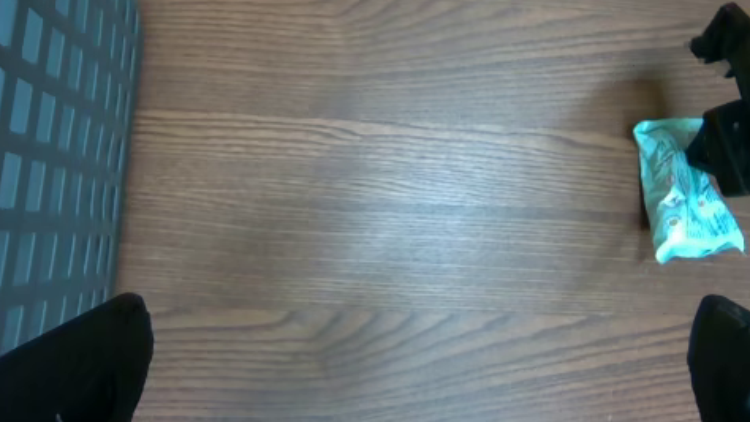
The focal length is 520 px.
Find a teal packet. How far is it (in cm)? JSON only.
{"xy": [692, 222], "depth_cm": 42.2}
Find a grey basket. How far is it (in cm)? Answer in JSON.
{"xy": [21, 13], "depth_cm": 24.5}
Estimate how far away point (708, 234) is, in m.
0.422
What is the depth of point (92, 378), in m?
0.081
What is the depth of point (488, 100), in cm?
47.0
